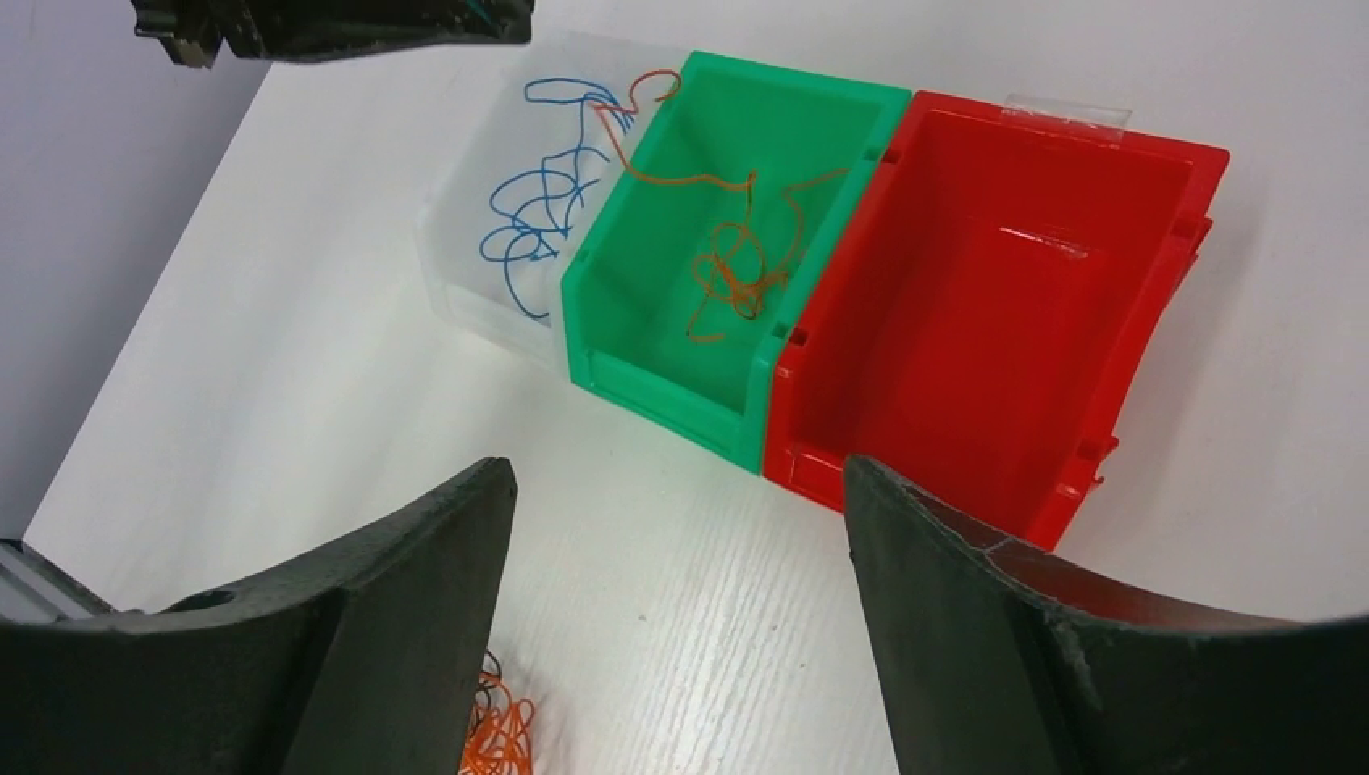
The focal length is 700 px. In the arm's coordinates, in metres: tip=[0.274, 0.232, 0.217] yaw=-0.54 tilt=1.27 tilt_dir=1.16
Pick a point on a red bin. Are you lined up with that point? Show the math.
Red bin: pixel (1001, 323)
Spot straight below the gripper: (845, 569)
Offset right in the image ≈ 0.084 m
Offset up in the image ≈ 0.110 m
Image right, in the arm's axes = (cos(yaw), sin(yaw)) = (cos(-0.54), sin(-0.54)) = (0.858, -0.514)
Image up, in the arm's axes = (-sin(yaw), cos(yaw)) = (0.514, 0.858)
Move = offset right · image right + offset up · image up = 0.084 · (0.858, -0.514) + 0.110 · (0.514, 0.858) = (0.129, 0.051) m
Goal = tip + move = (0.274, 0.232) + (0.129, 0.051) = (0.403, 0.283) m
Distance to move = √(0.129² + 0.051²) = 0.139 m
Lined up (within 0.02 m)? 0.139 ≥ 0.02, so no
